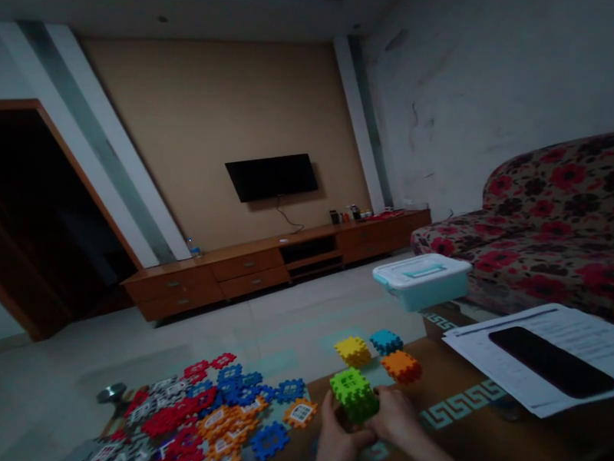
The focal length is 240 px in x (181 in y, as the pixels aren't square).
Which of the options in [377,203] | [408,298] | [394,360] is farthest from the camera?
[377,203]

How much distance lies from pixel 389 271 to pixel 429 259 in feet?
0.47

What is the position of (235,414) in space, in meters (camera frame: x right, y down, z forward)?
(-0.125, 0.430, 0.412)

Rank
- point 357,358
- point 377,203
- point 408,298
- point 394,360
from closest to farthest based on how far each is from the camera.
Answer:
point 394,360, point 357,358, point 408,298, point 377,203

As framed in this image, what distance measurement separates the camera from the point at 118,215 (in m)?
2.00

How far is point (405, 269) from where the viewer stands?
0.69 meters

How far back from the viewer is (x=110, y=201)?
195.0 centimetres

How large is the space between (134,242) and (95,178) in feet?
2.12

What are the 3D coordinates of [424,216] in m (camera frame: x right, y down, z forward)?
(1.233, -0.189, 2.449)

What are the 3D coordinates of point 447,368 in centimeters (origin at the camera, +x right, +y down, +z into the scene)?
(43.5, 56.6, 67.5)

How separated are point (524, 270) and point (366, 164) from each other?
2057 mm

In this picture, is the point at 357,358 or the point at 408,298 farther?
the point at 408,298

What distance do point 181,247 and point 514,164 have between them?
2526 mm

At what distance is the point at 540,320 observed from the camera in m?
0.48

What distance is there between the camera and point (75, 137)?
1758 millimetres

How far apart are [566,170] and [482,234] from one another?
1.840ft

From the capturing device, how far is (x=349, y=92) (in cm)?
226.9

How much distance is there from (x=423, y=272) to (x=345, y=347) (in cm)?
34.6

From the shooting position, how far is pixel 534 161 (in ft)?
4.04

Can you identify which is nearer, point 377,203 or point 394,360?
point 394,360

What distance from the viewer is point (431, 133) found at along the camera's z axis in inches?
77.42

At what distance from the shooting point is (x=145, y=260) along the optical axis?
2.24m
